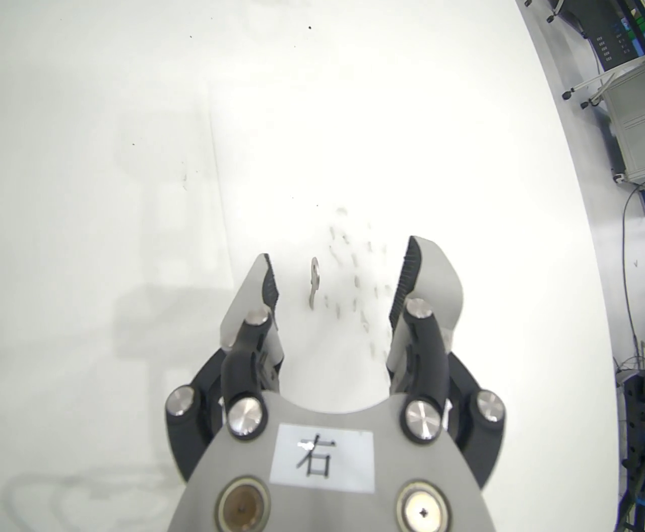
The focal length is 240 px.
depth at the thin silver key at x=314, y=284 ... 15.3 cm
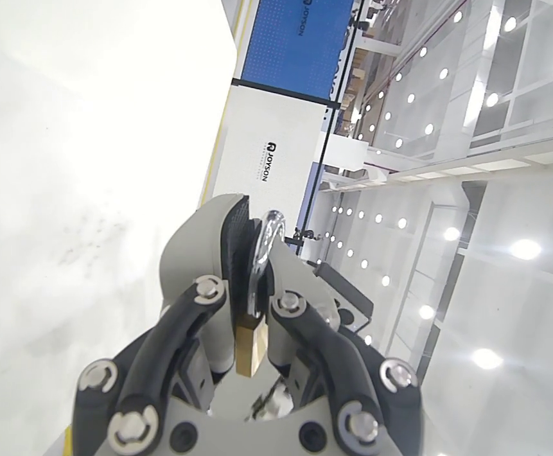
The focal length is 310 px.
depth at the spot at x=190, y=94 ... 42.7 cm
